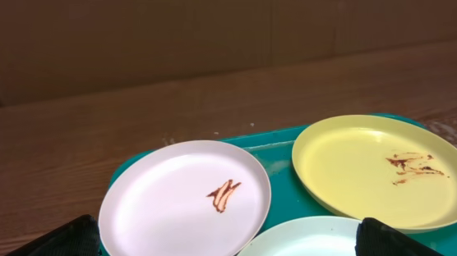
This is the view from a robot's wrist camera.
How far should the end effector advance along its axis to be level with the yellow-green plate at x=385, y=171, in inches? Approx. 7.6 in.
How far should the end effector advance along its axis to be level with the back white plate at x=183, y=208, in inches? Approx. 6.4 in.
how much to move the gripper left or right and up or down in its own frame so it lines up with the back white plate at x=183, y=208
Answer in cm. The in-plane displacement from the gripper axis to the back white plate at x=183, y=208 amounts to 4.9 cm to the left and 13.4 cm down.
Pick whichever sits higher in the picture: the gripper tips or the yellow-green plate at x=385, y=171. The yellow-green plate at x=385, y=171 is higher in the picture.
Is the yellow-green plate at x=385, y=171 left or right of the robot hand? Right, judging by the image.
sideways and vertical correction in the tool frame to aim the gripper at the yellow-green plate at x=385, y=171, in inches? The in-plane displacement from the gripper axis to the yellow-green plate at x=385, y=171 amounts to 7.4 in to the right and 4.1 in down.
